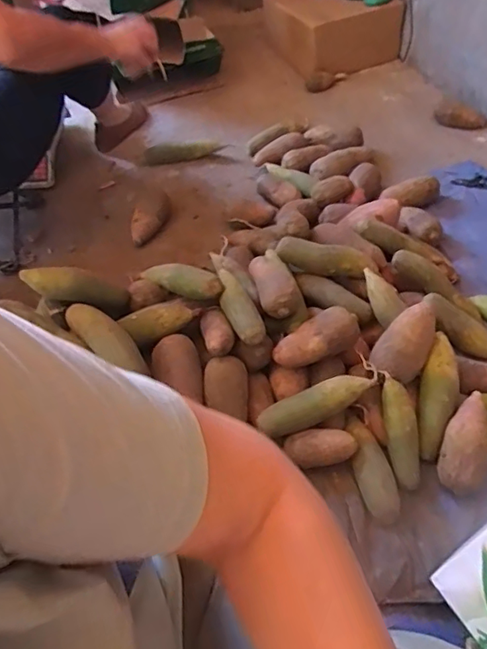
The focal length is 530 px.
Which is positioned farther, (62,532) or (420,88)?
(420,88)

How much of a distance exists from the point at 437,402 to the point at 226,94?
114.5 cm

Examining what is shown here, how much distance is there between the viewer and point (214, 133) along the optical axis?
4.938ft

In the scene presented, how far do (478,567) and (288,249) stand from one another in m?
0.604

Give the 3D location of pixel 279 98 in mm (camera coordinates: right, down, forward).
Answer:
(110, -689, 1571)

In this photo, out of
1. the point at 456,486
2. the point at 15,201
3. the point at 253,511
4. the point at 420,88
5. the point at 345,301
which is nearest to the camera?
the point at 253,511

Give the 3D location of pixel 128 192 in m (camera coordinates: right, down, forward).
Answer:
(-0.293, -0.336, 1.321)

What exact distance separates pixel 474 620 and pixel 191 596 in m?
0.439

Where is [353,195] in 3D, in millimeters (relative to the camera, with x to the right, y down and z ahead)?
(258, -305, 1224)

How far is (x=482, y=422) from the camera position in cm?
82.7

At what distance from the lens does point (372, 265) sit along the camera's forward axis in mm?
1001

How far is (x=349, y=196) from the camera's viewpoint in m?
1.225

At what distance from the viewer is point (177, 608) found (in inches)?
15.83

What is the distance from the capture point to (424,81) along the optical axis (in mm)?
1589

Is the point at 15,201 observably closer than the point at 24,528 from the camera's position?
No

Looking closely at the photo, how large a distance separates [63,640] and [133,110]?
56.90 inches

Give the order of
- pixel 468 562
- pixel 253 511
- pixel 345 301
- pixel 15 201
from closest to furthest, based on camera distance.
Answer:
pixel 253 511 → pixel 468 562 → pixel 345 301 → pixel 15 201

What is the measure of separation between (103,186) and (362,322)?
2.452ft

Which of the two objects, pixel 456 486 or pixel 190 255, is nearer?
pixel 456 486

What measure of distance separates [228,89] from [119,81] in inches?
13.11

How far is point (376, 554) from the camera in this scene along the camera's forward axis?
79.6 centimetres

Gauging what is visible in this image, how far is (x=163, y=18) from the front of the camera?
4.379 feet

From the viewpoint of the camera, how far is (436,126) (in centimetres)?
144.8
